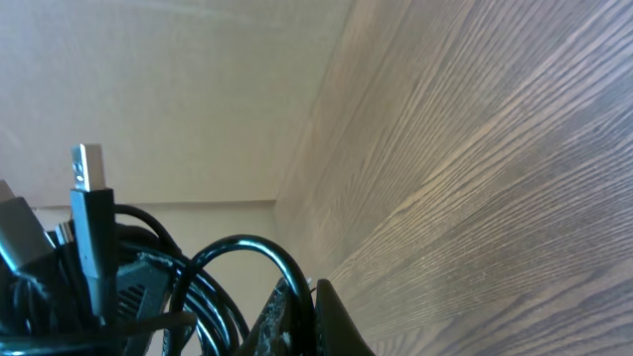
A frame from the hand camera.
The distance from the camera to pixel (187, 237) is 1.031 meters.
In this image, pixel (483, 129) is behind pixel (551, 273) by roughly 0.060 meters.
From the lens, pixel (334, 28) is about 0.631 meters away.
From the look of it, pixel (259, 307) is 0.990 meters from the camera.
Pixel (271, 37) has a depth from the camera of 0.620 meters.
Pixel (50, 79) lies at roughly 0.592 meters from the camera.
The Euclidean distance from pixel (187, 237) to pixel (271, 37) measures 0.700 meters.
